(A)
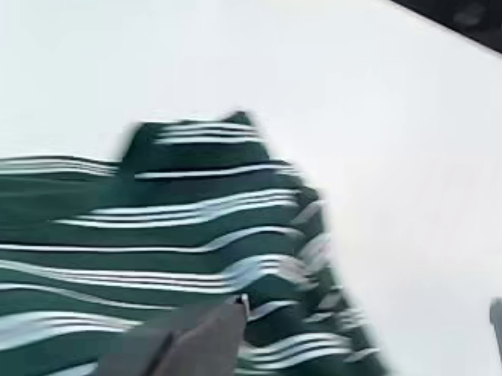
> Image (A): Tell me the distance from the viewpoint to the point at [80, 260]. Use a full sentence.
The point at [80, 260] lies at roughly 7.9 inches from the camera.
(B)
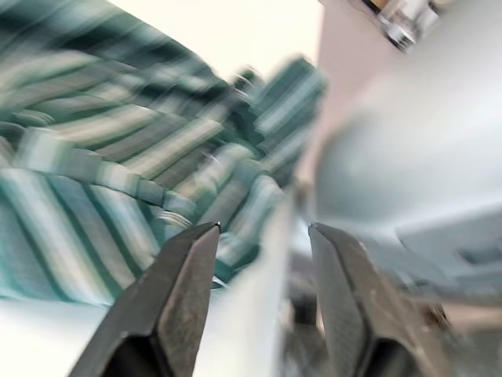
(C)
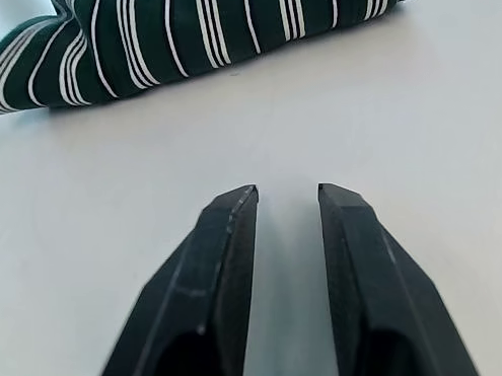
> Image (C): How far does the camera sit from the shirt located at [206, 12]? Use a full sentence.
The shirt located at [206, 12] appears at a camera distance of 6.2 inches.
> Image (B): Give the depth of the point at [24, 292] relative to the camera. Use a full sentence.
The distance between the lens and the point at [24, 292] is 4.4 inches.
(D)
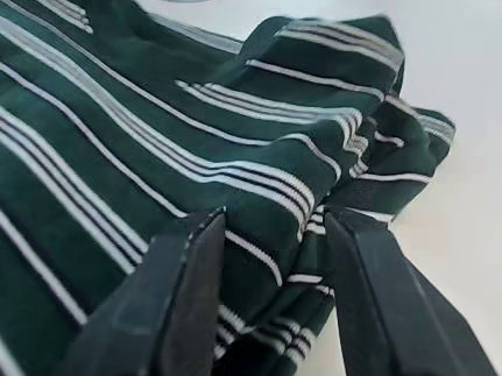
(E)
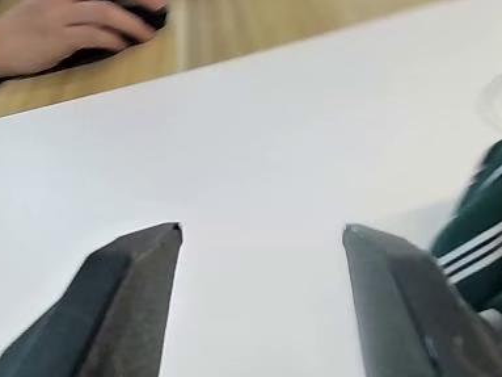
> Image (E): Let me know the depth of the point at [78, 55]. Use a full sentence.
Looking through the camera, the point at [78, 55] is about 14.8 inches away.
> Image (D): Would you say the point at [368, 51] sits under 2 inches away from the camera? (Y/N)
N
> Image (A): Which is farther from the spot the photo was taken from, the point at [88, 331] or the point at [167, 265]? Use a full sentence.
Of the point at [88, 331] and the point at [167, 265], the more distant from the viewpoint is the point at [167, 265].
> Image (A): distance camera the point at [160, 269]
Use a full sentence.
The range from the camera to the point at [160, 269] is 8.0 inches.
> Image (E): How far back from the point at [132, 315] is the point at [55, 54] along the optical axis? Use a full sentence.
The range offset of the point at [55, 54] beyond the point at [132, 315] is 11.0 inches.
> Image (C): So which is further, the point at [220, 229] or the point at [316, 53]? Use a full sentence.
Of the point at [220, 229] and the point at [316, 53], the one sitting further away is the point at [316, 53].
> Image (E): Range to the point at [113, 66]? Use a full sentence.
Looking through the camera, the point at [113, 66] is about 14.0 inches away.
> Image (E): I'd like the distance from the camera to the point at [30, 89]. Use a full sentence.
The distance from the camera to the point at [30, 89] is 14.1 inches.
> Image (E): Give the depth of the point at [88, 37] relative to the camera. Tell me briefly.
The point at [88, 37] is at a depth of 13.7 inches.
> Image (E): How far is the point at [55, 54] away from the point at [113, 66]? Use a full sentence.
The point at [113, 66] lies at a distance from the point at [55, 54] of about 2.0 inches.
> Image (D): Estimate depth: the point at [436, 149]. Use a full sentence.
Looking through the camera, the point at [436, 149] is about 6.2 inches away.
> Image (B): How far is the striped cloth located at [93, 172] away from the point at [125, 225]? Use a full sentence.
The real-world distance between the striped cloth located at [93, 172] and the point at [125, 225] is approximately 1.4 inches.
